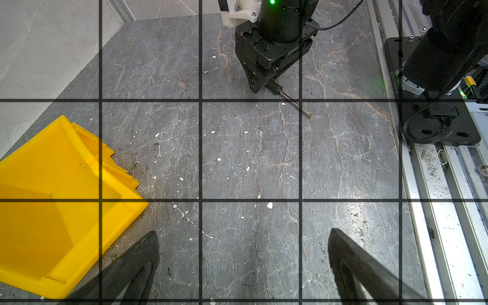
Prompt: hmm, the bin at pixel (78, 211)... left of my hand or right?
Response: left

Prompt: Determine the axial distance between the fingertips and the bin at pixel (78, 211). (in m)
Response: 0.137

